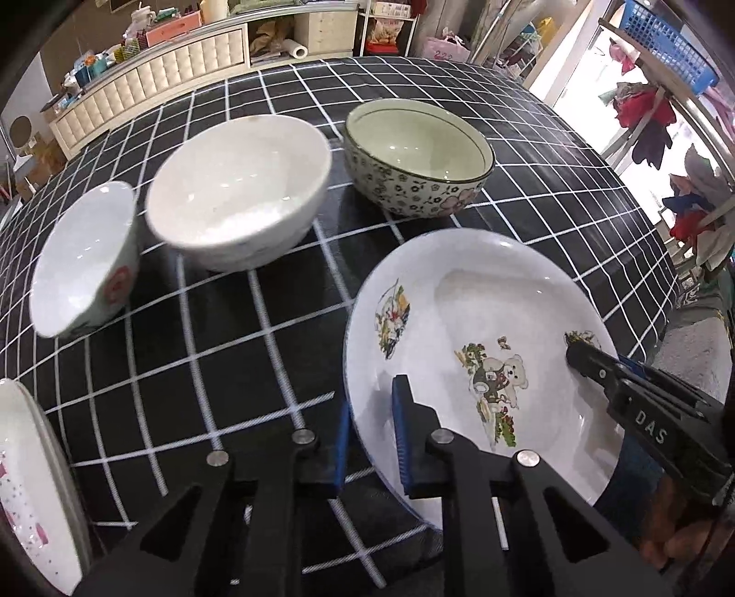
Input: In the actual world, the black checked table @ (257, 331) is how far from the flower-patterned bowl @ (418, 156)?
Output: Roughly 0.184 m
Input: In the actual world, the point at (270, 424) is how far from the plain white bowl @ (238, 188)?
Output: Roughly 0.156 m
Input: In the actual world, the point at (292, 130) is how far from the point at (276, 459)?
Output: Roughly 0.180 m
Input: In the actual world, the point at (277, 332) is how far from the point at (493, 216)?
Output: Roughly 0.191 m
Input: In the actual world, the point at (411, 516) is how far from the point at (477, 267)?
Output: Roughly 0.147 m
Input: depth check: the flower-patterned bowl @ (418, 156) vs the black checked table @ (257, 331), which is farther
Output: The flower-patterned bowl
